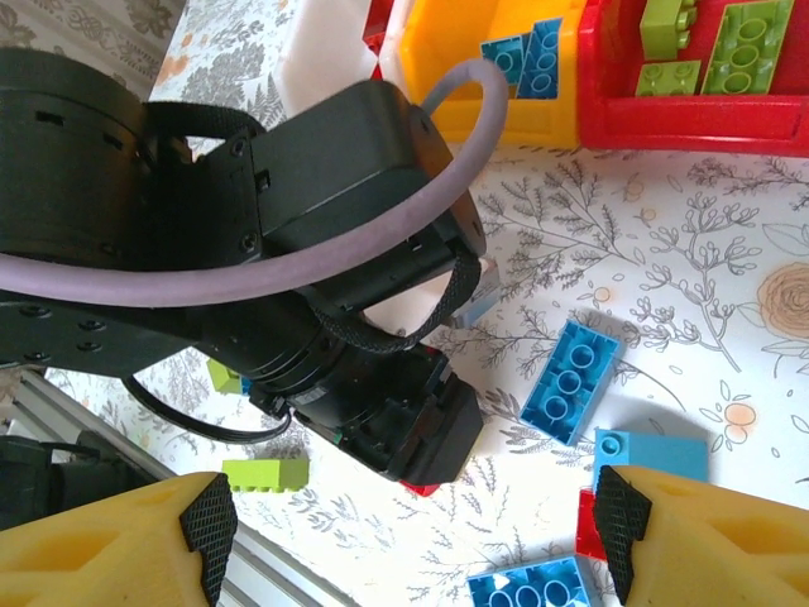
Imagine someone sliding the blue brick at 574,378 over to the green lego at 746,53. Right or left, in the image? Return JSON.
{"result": "right"}
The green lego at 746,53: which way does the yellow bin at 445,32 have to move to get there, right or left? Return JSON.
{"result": "right"}
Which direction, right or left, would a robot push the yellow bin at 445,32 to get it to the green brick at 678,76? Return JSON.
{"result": "right"}
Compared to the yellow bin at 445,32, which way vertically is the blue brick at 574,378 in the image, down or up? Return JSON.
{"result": "down"}
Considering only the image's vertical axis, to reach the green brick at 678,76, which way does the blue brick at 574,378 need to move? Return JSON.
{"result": "up"}
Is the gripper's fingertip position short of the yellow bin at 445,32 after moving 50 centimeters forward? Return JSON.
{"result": false}
